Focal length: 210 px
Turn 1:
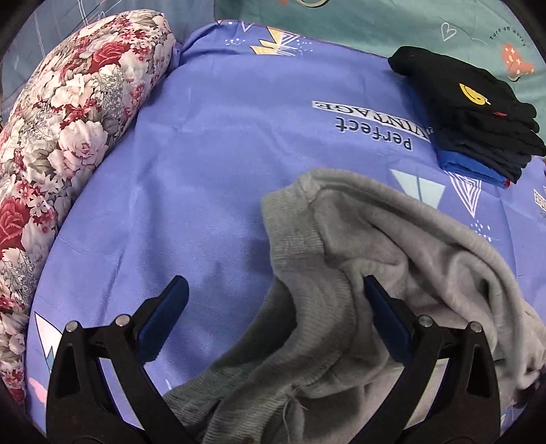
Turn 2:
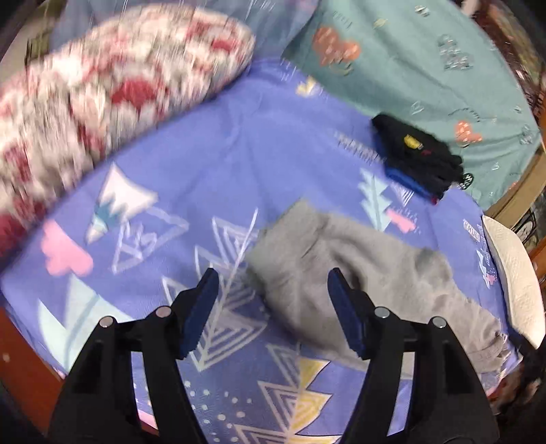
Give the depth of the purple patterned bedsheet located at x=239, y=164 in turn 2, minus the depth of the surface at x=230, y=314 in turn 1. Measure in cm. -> 18.6 cm.
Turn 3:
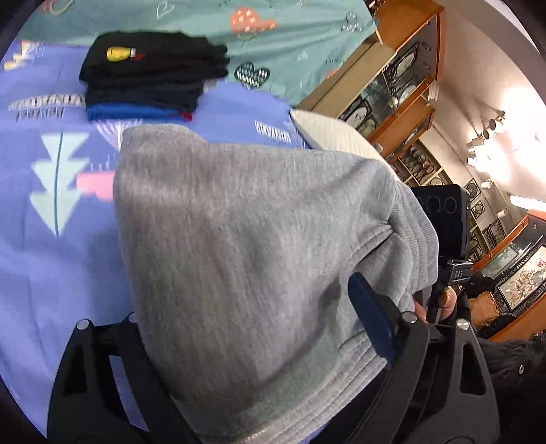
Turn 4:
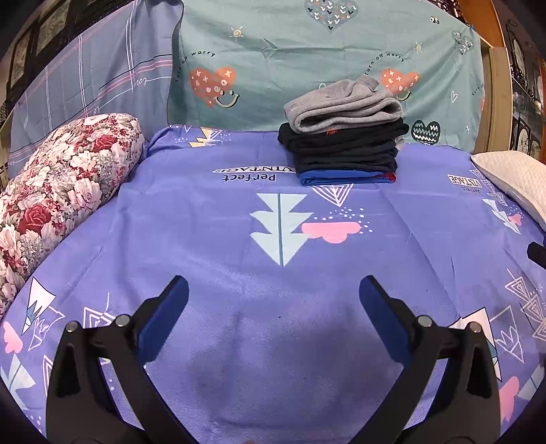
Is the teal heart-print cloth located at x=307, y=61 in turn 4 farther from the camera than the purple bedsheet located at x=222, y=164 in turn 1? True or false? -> True.
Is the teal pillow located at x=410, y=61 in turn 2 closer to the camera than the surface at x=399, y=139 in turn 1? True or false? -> False.
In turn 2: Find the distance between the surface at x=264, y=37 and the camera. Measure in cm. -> Around 45.3 cm.
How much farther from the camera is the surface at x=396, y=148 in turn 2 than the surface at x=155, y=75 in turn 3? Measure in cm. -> 17.6 cm.
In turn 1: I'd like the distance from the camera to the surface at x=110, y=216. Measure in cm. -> Around 15.7 cm.
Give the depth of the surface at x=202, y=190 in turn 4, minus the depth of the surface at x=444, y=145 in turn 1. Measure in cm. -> 19.7 cm.
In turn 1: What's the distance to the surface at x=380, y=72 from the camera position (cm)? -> Around 27.4 cm.
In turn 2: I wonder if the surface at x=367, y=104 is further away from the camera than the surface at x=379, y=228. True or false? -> True.
